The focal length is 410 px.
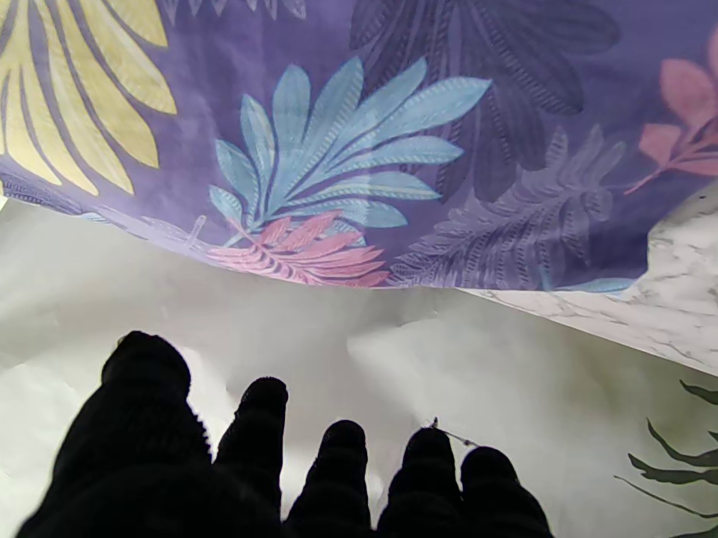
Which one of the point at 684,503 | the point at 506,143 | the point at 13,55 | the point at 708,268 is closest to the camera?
the point at 13,55

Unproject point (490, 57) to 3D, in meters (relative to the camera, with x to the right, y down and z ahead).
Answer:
(0.036, -0.059, 0.119)

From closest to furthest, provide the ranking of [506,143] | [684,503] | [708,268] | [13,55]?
1. [13,55]
2. [506,143]
3. [708,268]
4. [684,503]

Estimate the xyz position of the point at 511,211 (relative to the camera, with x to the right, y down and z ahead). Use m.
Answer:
(0.056, -0.021, 0.160)

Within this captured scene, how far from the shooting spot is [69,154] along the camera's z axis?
0.382 feet

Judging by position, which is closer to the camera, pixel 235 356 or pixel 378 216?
pixel 378 216

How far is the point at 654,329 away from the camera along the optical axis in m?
0.371

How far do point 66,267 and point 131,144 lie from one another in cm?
80.8

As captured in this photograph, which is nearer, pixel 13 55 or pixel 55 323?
pixel 13 55

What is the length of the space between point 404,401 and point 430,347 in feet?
0.341

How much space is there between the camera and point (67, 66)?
0.098 metres

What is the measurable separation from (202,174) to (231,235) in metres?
0.030

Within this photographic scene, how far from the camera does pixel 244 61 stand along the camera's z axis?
10.8cm

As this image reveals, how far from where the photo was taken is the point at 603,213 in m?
0.163

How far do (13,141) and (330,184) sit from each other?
0.097 meters

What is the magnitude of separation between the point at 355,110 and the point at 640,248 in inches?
5.09

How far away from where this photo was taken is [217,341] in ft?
2.251

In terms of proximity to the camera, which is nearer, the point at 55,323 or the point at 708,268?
the point at 708,268

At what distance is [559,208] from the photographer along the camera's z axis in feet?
0.527

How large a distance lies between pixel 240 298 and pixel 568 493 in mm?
602

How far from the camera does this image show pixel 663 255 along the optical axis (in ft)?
0.755

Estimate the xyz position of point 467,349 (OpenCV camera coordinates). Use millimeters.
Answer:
(180, 137, 707)

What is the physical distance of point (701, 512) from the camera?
1.938 ft
